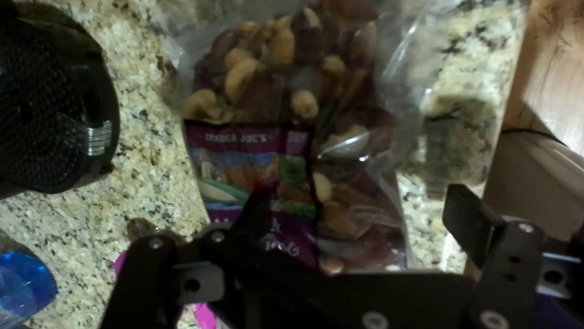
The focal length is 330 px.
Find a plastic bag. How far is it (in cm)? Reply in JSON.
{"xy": [303, 92], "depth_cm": 15.0}
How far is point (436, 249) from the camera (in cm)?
18.6
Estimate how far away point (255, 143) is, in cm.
15.6
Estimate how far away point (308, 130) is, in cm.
15.0
